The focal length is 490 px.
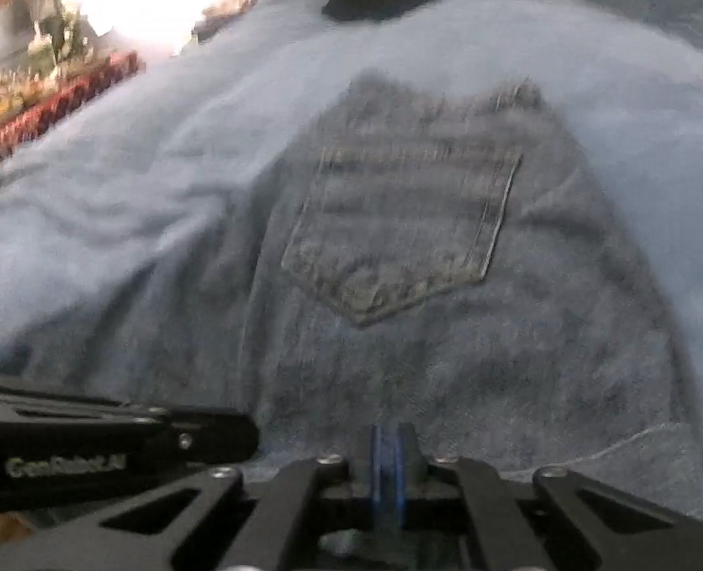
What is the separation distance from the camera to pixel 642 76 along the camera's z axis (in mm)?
344

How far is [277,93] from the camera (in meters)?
0.52

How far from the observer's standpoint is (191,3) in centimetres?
196.2

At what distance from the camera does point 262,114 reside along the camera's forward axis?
47.1 cm

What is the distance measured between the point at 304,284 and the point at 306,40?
72.5 centimetres

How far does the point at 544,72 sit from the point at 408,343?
322 mm

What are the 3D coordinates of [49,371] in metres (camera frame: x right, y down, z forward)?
(-0.143, 0.037, 0.197)

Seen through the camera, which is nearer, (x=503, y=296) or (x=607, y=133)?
(x=503, y=296)

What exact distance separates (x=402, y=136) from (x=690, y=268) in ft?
0.63

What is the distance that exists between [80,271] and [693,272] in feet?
1.08

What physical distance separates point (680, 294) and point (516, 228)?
0.08 m

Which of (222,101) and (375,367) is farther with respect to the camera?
(222,101)

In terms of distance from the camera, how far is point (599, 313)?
16.6 centimetres

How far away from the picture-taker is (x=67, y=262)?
289mm

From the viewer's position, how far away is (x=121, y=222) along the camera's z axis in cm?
33.2

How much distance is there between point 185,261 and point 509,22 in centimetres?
54.9

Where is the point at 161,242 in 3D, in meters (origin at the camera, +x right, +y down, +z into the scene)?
(-0.118, -0.028, 0.288)

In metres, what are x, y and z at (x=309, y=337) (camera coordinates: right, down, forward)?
(-0.016, 0.020, 0.187)

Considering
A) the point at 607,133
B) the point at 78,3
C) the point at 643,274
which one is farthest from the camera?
the point at 78,3

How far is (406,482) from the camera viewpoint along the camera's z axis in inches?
3.79

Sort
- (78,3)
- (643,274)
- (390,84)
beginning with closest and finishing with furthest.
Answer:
(643,274), (390,84), (78,3)

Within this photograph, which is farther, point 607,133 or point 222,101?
point 222,101

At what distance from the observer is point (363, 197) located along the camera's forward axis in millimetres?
264
